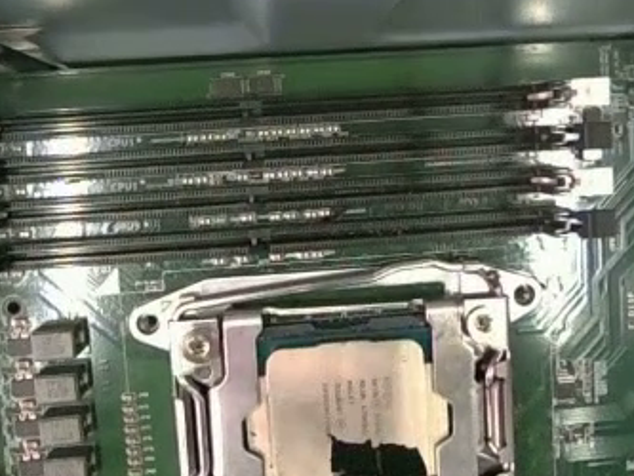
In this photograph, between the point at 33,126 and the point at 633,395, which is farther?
the point at 633,395

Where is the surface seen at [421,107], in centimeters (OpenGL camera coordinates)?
(2.6, 3.2, -18.5)

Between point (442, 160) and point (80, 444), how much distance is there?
0.375ft

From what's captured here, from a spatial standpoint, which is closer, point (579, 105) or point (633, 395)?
point (579, 105)

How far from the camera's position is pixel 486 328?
19.0 centimetres

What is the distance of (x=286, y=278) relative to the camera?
0.188 m

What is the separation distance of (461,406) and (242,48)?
0.103 metres

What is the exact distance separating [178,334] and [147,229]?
0.088 feet

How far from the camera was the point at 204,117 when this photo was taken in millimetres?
183

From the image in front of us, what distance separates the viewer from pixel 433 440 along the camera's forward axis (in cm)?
19.1

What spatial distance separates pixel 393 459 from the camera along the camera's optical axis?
151mm

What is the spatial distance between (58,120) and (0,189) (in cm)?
2.1

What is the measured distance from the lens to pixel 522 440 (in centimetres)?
20.1

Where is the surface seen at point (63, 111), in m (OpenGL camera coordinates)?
(-0.061, 0.031, -0.182)

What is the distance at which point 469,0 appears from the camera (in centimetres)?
13.4

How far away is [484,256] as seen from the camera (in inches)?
7.57

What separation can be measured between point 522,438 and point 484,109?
0.285ft

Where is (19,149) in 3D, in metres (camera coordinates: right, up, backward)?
(-0.071, 0.021, -0.180)

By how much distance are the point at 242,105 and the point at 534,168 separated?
74 mm

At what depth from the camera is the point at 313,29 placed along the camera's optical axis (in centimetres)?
15.7
